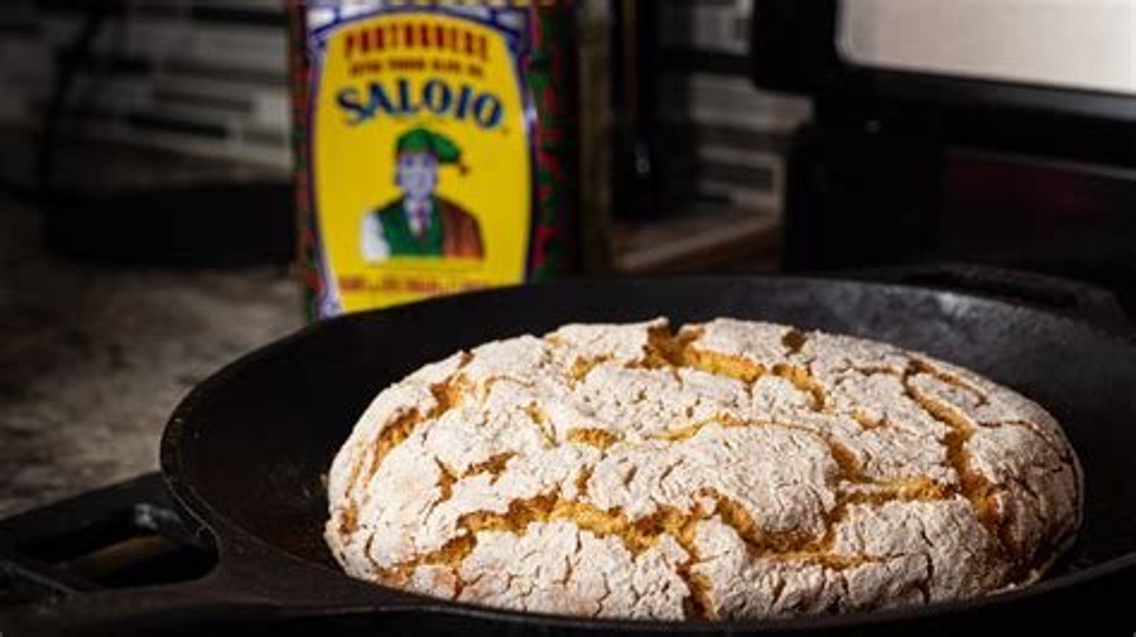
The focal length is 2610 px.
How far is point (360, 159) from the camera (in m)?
1.086
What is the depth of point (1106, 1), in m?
0.940
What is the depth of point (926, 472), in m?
0.773
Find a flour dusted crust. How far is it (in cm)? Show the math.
Position in the image: (701, 477)
Edges: (334, 477), (1074, 477)
Span in pixels = 1074 - 334 = 740 px
True span ~ 22.0 cm
Distance = focal length * true span / span in pixels = 2610 * 22.0 / 740 = 77.6 cm
